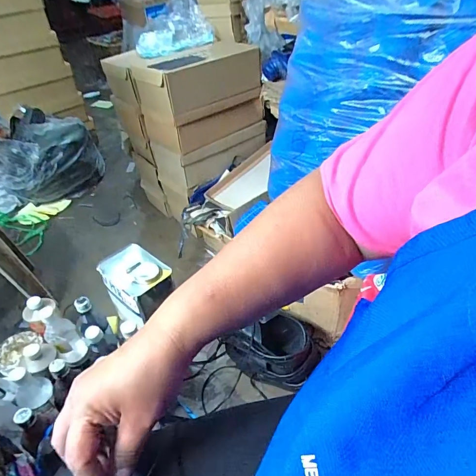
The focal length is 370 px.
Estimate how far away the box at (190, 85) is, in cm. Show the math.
Opposite edges: (109, 88), (260, 71)
Actual size ≈ 43.8 cm
Size in pixels = √((260 − 109)² + (88 − 71)²) = 152 px
Distance from the camera = focal length × actual size ÷ size in pixels = 370 × 43.8 ÷ 152 = 106.6 cm
